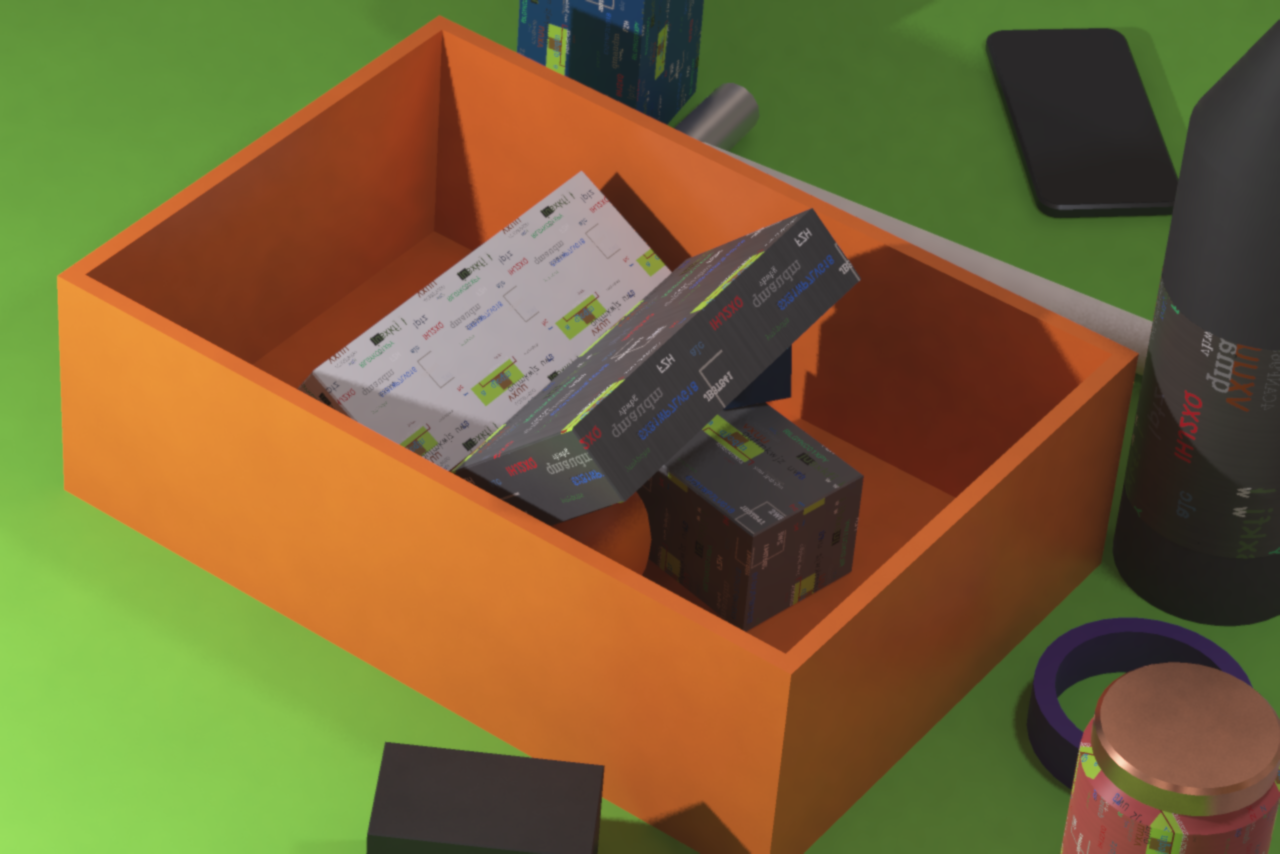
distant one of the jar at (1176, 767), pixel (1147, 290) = pixel (1147, 290)
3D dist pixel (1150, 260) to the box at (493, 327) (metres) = 0.37
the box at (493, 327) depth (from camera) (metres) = 1.83
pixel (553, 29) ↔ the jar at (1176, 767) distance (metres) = 0.59
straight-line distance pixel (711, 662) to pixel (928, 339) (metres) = 0.26
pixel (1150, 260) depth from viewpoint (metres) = 2.04
